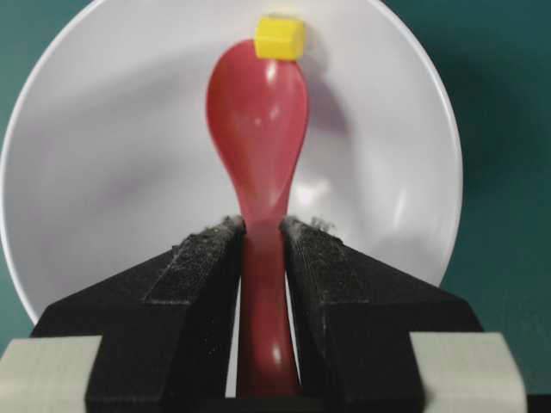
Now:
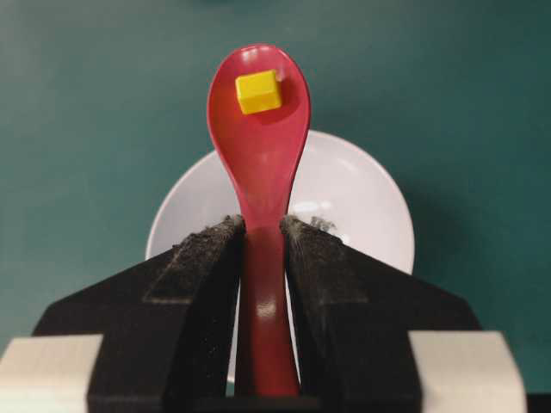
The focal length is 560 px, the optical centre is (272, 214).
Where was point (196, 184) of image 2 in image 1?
[76, 59]
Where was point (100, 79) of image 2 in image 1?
out of view
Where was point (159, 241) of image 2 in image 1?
[19, 169]
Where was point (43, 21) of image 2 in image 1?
out of view
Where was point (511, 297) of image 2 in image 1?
out of view
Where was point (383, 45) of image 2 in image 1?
out of view
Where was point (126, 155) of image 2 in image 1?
out of view
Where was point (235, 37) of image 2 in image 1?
out of view
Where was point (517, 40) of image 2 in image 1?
out of view
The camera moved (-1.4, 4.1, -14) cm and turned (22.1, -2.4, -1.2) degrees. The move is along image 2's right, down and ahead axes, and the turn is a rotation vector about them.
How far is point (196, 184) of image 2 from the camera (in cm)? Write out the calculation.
Same point in image 1: (76, 59)
Lens distortion: small
Corrected for the turn = (76, 59) rotated by (-22.1, 2.4, 1.2) degrees = (109, 276)
Shift in y = 276 - 184 = 92 px
Pixels from centre = 276 - 214 = 62 px
Depth = (focal length * move down - pixels from centre * move ahead) / shift = (560 * 4.1 - 62 * (-14)) / 92 = (2296 - (-868)) / 92 = 3164 / 92 = 34.4 cm
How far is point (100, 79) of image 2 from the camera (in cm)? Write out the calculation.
Same point in image 1: out of view, so can't triangulate
Estimated depth ~ 48.0 cm
